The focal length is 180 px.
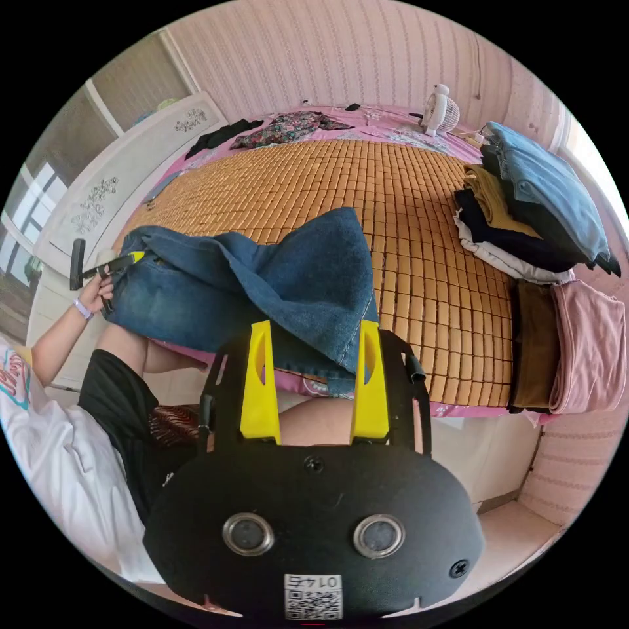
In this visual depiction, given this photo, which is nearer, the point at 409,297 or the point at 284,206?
the point at 409,297

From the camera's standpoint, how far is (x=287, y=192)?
413mm

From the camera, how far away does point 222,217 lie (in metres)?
0.423

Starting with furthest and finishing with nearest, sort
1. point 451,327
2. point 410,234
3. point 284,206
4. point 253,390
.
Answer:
point 284,206, point 410,234, point 451,327, point 253,390

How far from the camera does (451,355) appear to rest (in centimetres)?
23.1

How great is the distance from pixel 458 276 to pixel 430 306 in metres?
0.095

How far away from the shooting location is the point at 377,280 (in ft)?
0.936

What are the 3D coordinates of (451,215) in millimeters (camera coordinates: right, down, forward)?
(314, -243, 312)

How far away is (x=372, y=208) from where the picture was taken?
1.125 ft

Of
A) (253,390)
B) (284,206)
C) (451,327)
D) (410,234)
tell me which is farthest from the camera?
(284,206)

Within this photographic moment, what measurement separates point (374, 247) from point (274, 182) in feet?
1.253

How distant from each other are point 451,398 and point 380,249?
0.273m

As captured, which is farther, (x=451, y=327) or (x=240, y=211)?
(x=240, y=211)

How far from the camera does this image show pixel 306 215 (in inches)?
14.40

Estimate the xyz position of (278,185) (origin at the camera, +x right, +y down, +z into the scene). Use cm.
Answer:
(-10.4, -38.3, 43.3)

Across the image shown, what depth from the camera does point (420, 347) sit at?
244 millimetres

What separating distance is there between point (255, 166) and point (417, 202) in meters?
0.566

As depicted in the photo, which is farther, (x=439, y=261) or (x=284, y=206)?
(x=284, y=206)

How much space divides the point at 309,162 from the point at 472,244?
521 millimetres

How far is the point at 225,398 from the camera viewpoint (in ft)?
0.226

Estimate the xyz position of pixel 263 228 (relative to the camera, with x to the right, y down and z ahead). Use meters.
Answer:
(-0.116, -0.205, 0.372)

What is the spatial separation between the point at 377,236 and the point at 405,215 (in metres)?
0.099

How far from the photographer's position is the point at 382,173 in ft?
1.273
